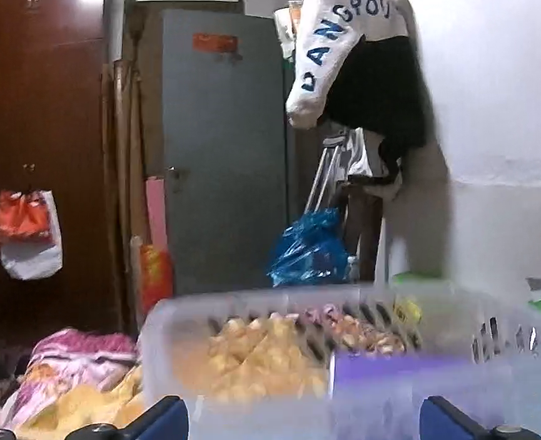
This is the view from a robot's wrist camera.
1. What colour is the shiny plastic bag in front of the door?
blue
2. How far from the camera would you say the blue plastic bag at [309, 247] is? Round it. Say it as you would aloud.
one hundred seventy-eight centimetres
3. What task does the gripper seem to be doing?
reaching toward a plastic basket of items
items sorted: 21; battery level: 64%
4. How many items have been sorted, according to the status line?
21 items
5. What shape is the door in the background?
a tall rectangle
6. Estimate the real-world distance between the blue plastic bag at [309, 247] and the spot at pixel [433, 189]. Round it. Say it as you would aloud.
fifty-four centimetres
